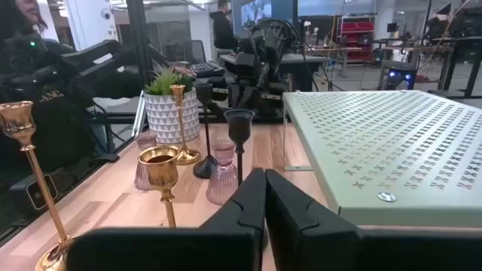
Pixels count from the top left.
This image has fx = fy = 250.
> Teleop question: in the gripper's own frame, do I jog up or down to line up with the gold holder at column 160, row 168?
down
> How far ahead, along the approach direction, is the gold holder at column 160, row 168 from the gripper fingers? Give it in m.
0.076 m
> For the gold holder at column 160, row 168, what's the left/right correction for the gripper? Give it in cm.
7.4 cm to the left
